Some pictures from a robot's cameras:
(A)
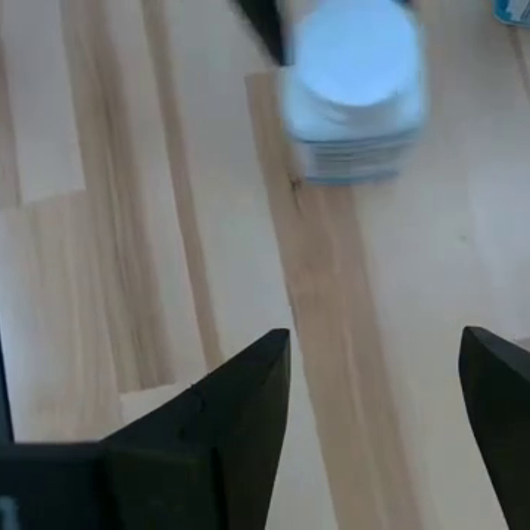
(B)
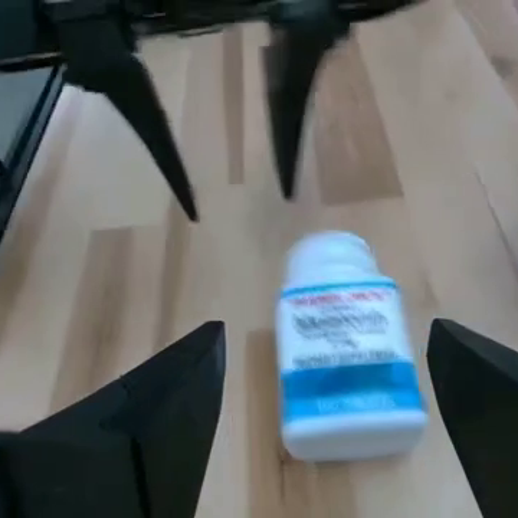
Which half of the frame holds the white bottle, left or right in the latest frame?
right
